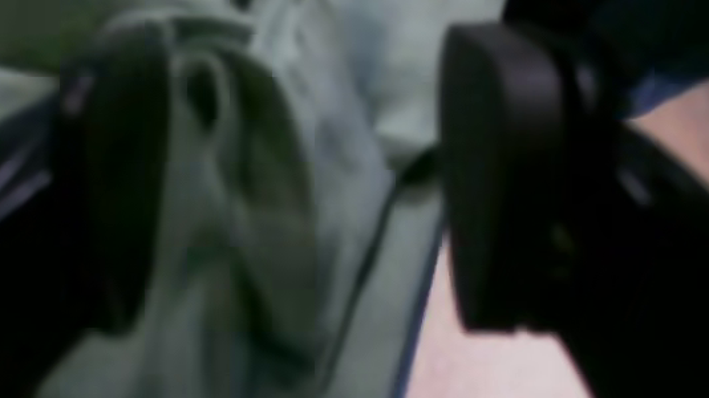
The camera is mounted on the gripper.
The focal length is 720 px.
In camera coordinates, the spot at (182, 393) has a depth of 15.5 centimetres.
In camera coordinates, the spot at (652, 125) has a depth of 137.3 centimetres.
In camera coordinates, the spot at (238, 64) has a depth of 16.4 centimetres.
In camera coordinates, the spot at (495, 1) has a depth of 23.6 centimetres.
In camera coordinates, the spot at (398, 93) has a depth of 20.0 centimetres.
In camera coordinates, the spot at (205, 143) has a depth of 15.8 centimetres.
